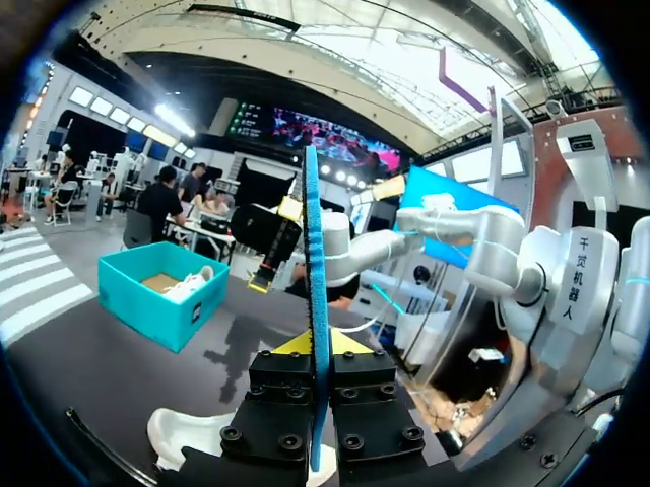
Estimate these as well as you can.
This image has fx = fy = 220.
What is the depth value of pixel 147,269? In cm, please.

57.5cm

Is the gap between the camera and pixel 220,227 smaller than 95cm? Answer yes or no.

No

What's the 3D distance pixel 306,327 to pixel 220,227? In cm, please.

165.5cm

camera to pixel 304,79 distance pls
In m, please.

4.272m

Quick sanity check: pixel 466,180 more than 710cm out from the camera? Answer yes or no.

No

